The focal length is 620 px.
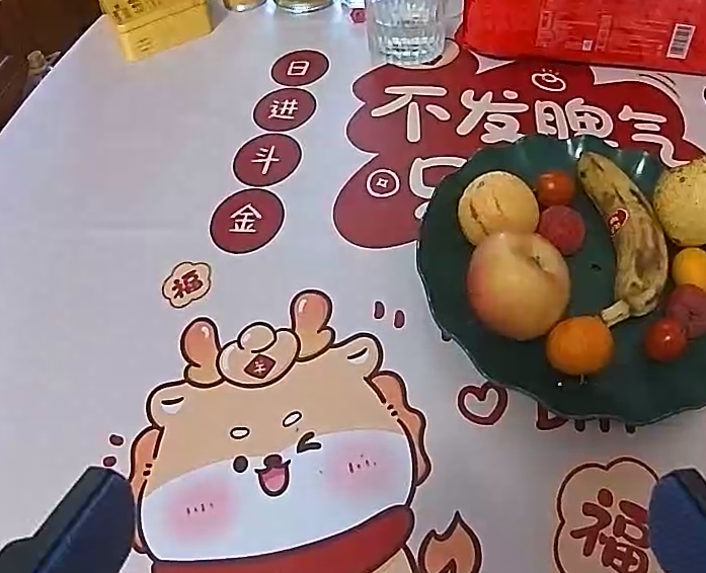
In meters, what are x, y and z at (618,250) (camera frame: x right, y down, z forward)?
(0.177, -0.025, 0.390)

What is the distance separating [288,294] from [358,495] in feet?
0.478

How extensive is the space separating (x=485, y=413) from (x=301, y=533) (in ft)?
0.414

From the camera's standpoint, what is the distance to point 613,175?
414 mm

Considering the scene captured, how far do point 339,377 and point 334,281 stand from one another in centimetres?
7.2

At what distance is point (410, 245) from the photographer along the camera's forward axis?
43.2cm

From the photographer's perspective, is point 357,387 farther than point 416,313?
No

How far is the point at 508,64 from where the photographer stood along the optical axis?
0.564 m

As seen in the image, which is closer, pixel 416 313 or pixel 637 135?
pixel 416 313

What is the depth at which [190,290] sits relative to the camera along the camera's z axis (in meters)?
0.419

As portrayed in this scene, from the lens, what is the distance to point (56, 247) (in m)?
0.453

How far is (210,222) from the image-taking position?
0.457m

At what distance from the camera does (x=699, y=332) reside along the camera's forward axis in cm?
35.0

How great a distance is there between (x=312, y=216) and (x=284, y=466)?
190 millimetres

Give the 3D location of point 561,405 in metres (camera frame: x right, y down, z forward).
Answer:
(0.115, 0.066, 0.328)

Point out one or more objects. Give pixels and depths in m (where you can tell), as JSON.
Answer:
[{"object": "apple", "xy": [517, 283], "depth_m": 0.338}, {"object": "glass", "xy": [406, 9]}, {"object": "spotted banana", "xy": [631, 242], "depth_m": 0.377}, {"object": "small yellow fruit", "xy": [497, 207], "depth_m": 0.379}, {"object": "yellow tin", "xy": [152, 9], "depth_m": 0.586}, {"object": "yellow pear", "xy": [703, 198], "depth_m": 0.360}]

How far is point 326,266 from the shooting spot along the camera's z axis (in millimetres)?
425
